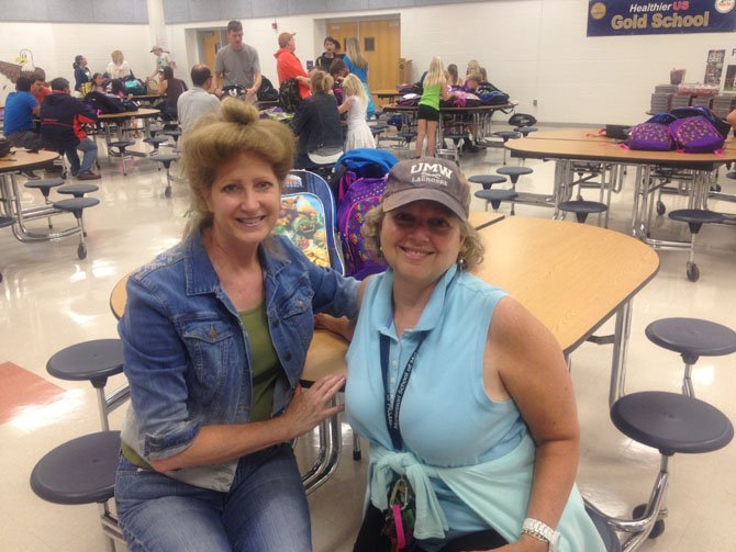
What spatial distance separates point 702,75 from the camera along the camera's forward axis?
10.8 m

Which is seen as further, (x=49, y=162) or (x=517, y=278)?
(x=49, y=162)

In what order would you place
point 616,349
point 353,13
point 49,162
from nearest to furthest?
point 616,349 < point 49,162 < point 353,13

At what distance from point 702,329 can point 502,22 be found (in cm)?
1149

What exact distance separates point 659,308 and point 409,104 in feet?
20.9

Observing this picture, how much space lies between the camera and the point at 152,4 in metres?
16.8

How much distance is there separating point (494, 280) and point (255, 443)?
1.08 m

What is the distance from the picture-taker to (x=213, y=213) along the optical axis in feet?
4.81

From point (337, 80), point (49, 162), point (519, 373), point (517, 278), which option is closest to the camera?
point (519, 373)

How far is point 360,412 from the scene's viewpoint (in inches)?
54.1

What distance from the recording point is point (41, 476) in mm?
1658

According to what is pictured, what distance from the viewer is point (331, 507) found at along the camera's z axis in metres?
2.27

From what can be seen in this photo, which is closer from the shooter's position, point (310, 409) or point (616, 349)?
point (310, 409)

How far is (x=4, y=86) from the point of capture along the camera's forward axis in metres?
14.0

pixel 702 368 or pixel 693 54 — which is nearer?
pixel 702 368

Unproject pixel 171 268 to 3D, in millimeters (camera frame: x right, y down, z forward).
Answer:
(-429, -17, 1384)

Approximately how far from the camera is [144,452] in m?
1.37

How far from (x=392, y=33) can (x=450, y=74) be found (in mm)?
3949

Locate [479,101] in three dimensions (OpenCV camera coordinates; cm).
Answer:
(160, -251, 911)

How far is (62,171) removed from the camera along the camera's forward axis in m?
8.70

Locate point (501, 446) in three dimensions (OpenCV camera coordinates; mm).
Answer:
(278, 354, 1316)

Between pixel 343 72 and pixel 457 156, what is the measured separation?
270 centimetres

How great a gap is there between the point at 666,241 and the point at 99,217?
532 centimetres
